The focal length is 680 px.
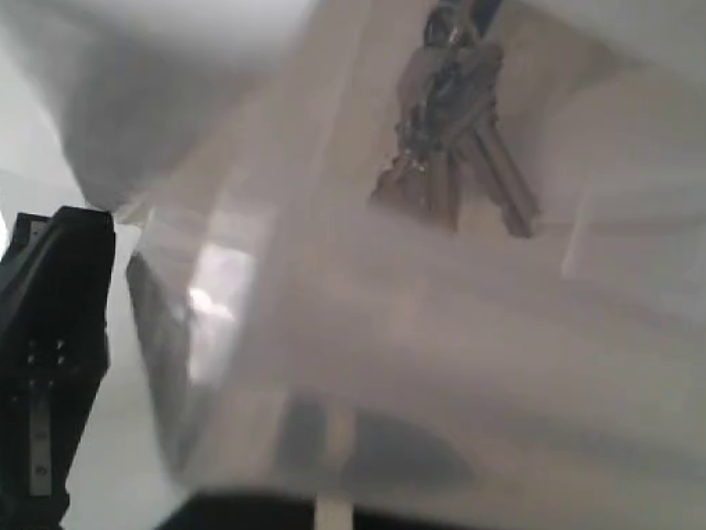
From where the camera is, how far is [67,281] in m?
0.268

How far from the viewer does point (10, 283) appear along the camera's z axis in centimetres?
26.4

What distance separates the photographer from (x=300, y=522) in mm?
72

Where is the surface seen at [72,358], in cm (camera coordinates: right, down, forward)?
(-11.4, 3.8, 28.2)

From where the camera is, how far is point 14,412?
272 millimetres

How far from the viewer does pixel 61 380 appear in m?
0.282

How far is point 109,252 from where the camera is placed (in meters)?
0.272

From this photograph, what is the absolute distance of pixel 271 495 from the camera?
7.9 centimetres

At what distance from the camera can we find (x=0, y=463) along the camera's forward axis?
0.264 metres

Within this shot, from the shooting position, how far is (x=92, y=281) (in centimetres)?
27.4
